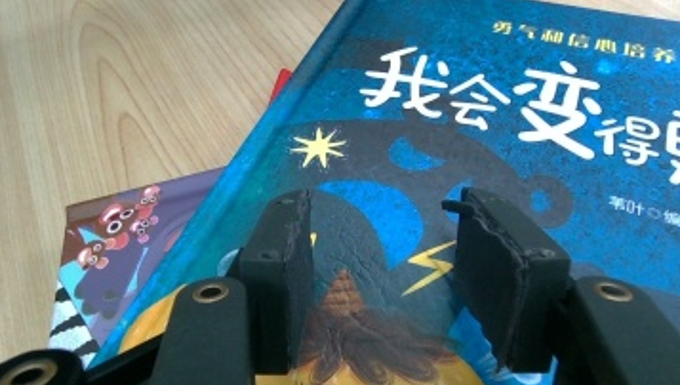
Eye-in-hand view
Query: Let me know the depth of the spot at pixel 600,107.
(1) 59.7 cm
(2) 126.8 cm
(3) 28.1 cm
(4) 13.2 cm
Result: 4
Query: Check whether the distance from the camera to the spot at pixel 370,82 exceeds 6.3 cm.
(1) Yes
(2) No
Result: 1
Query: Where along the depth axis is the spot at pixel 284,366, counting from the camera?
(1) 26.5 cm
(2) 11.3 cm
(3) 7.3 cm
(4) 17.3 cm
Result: 3
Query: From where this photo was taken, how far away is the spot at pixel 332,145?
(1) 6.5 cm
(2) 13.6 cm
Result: 2
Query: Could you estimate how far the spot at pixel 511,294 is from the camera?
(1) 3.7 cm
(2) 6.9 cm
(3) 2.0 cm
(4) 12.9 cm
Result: 2
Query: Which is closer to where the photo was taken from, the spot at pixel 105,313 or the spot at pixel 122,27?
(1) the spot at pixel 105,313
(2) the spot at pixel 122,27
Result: 1
